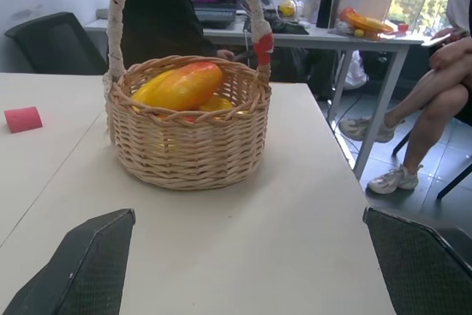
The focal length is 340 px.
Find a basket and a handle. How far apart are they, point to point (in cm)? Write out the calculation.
Basket: pixel (176, 150), depth ≈ 36.3 cm
Handle: pixel (261, 33), depth ≈ 36.6 cm
Offset in the image plane ≈ 15.7 cm
Depth offset = 36.6 − 36.3 = 0.3 cm
Total distance = √(offset in the image plane² + depth offset²) = √(15.7² + 0.3²) = 15.7 cm
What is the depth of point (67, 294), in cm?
6.0
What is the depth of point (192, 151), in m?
0.36
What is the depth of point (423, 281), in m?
0.07
